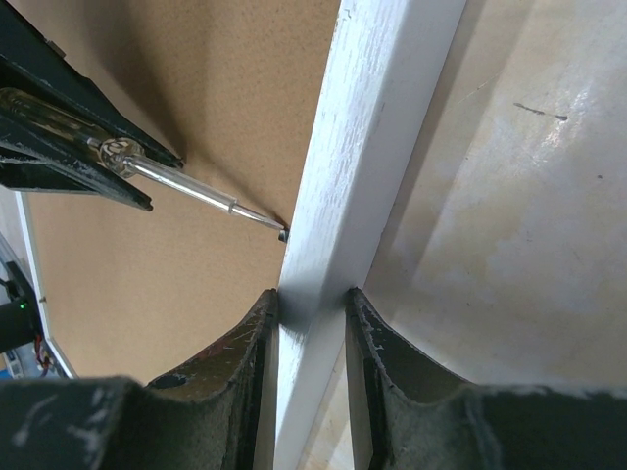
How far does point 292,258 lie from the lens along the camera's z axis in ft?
0.444

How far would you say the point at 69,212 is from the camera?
0.316 metres

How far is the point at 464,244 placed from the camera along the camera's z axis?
0.391ft

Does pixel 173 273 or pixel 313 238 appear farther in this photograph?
pixel 173 273

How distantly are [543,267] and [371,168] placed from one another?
0.167ft

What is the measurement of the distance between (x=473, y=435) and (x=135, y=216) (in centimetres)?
23.5

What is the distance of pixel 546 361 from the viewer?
11.2cm

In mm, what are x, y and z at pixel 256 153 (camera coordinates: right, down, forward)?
(-21, -30, 157)

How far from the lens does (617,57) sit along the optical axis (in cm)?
8.4

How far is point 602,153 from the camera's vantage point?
3.54 inches

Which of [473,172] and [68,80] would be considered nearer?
[473,172]

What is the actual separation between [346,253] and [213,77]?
8.7cm

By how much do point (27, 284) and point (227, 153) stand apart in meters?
0.565

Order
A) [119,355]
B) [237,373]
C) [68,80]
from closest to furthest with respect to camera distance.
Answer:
1. [237,373]
2. [68,80]
3. [119,355]

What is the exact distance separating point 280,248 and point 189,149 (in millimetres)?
63

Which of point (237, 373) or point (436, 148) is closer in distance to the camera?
point (237, 373)

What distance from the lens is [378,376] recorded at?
75 mm

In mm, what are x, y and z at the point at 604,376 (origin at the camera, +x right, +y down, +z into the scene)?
(73, 35, 102)

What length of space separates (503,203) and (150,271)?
20.3 centimetres

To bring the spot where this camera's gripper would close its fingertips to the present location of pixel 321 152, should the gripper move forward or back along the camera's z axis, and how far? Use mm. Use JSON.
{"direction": "back", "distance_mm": 34}

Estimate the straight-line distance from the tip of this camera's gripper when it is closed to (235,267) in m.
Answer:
0.052

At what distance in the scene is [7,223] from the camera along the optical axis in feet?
1.935

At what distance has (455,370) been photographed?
0.439ft

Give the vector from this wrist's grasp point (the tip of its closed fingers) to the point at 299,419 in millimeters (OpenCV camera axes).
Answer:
(-7, 58, 33)

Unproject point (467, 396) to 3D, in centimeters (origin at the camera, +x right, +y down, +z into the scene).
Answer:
(1.3, 1.4, 3.6)

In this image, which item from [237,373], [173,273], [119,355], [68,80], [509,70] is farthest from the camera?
[119,355]

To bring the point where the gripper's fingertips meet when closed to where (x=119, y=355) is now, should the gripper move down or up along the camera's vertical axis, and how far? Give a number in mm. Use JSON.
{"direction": "down", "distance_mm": 73}
